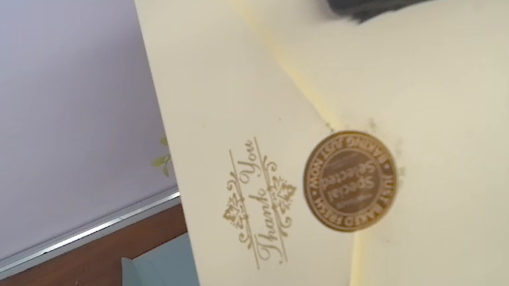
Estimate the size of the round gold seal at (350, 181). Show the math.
Real size ≈ 2.5 cm
Edge pixels: (337, 132), (363, 228)
Size in pixels = √((363 - 337)² + (228 - 132)²) = 99 px
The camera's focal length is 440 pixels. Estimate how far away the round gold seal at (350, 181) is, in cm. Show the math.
Distance = focal length × real size / size in pixels = 440 × 2.5 / 99 = 11.1 cm
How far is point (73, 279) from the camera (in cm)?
50.8
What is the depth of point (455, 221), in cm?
10.5
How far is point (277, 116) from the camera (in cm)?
13.3
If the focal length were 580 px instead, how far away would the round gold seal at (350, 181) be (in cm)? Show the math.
Distance = focal length × real size / size in pixels = 580 × 2.5 / 99 = 14.6 cm
